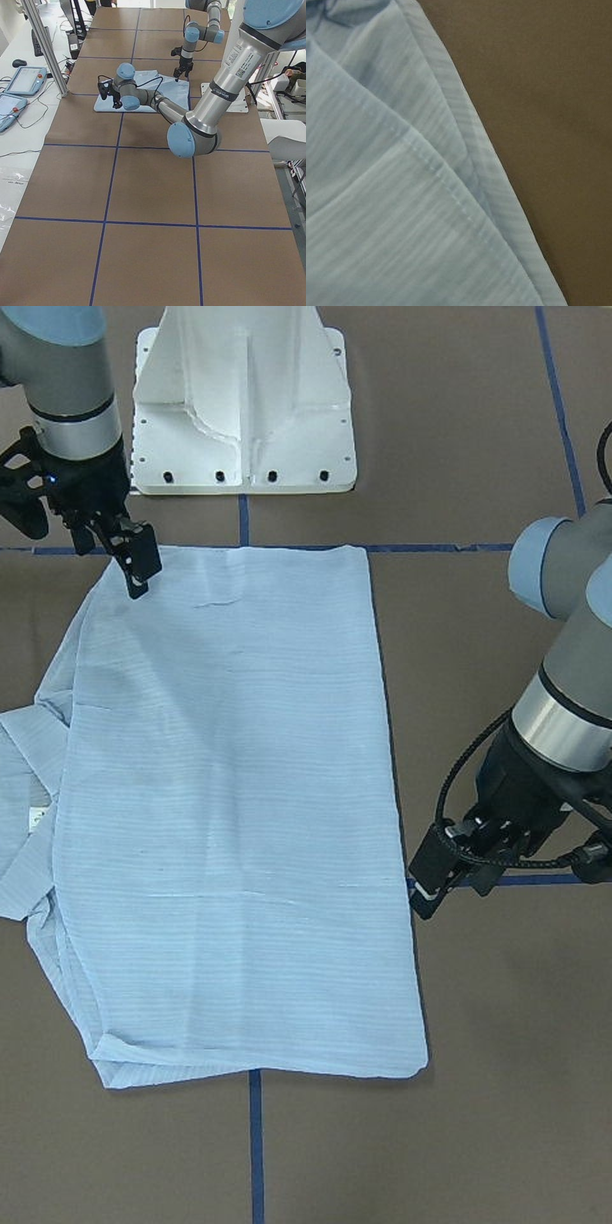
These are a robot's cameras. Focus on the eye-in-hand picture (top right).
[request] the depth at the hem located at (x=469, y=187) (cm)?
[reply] 16.9 cm.
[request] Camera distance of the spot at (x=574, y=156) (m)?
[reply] 0.163 m.
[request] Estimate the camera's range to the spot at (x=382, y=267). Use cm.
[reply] 17.4 cm.
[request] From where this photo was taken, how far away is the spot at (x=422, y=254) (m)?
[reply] 0.171 m.
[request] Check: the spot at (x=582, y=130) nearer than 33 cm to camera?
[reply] Yes.
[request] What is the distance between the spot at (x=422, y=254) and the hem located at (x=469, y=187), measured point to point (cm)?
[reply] 3.5 cm.
